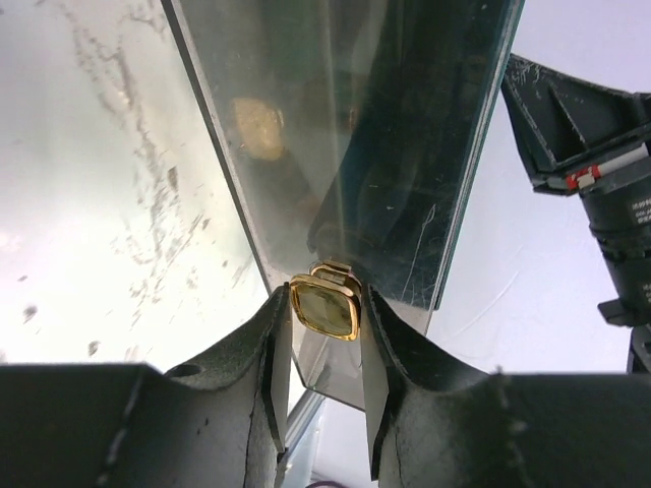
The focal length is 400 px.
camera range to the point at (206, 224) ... 27.4 centimetres
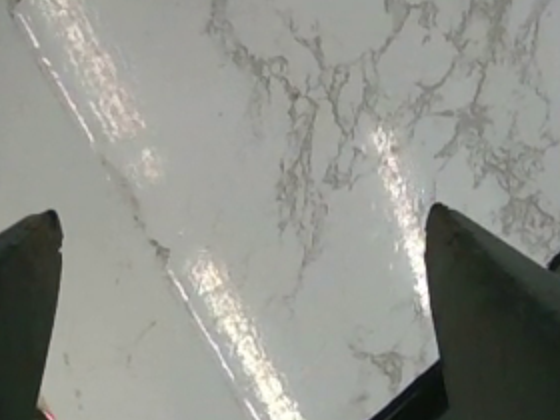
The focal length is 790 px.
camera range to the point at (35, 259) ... 13.1 centimetres
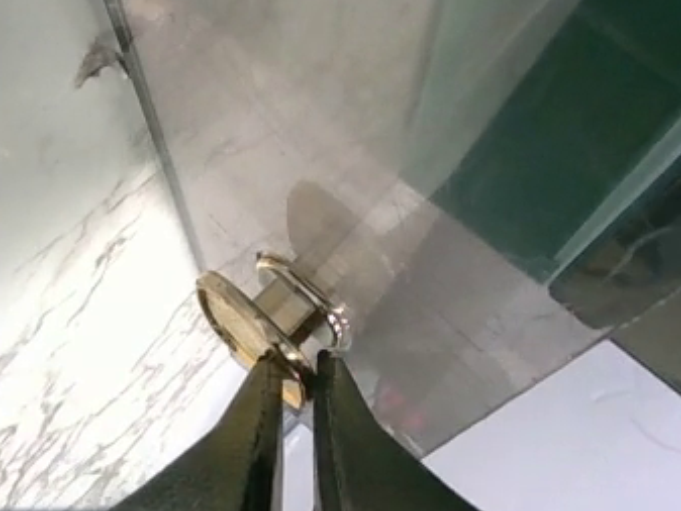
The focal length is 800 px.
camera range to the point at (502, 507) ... 70.7 centimetres
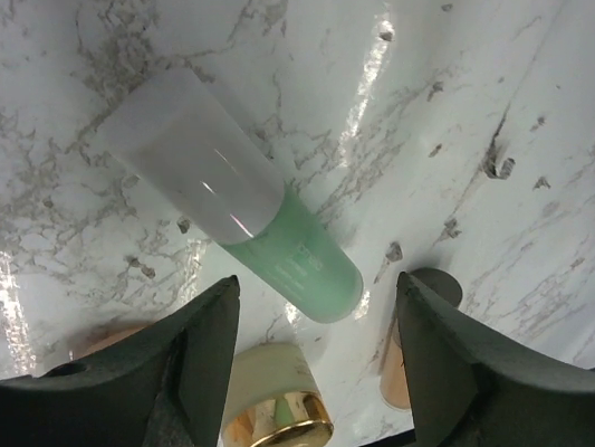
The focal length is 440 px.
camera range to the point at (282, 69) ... 13.8 centimetres
